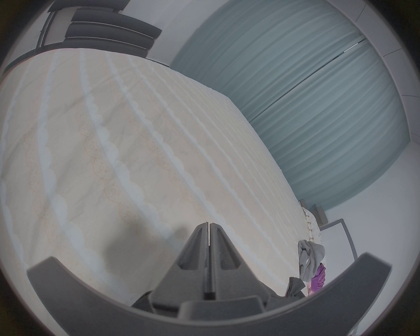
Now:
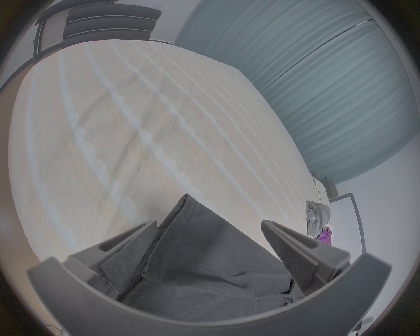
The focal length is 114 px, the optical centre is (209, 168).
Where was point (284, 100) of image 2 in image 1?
[273, 130]
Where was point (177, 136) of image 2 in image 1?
[107, 208]
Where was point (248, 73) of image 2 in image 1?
[239, 101]
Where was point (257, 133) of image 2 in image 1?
[245, 175]
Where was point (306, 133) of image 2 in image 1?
[295, 162]
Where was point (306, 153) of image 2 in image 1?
[295, 182]
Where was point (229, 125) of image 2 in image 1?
[206, 172]
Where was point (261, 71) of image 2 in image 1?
[251, 99]
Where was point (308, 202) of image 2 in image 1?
[300, 243]
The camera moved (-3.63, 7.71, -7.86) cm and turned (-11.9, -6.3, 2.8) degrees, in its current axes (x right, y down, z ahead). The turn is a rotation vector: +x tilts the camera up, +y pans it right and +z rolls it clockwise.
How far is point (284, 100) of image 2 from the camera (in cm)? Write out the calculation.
Match in image 1: (273, 130)
Lens distortion: too large to triangulate
Depth by eye ≈ 106.5 cm
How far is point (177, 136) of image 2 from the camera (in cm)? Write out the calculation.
Match in image 1: (107, 208)
Lens distortion: too large to triangulate
Depth by eye ≈ 18.2 cm
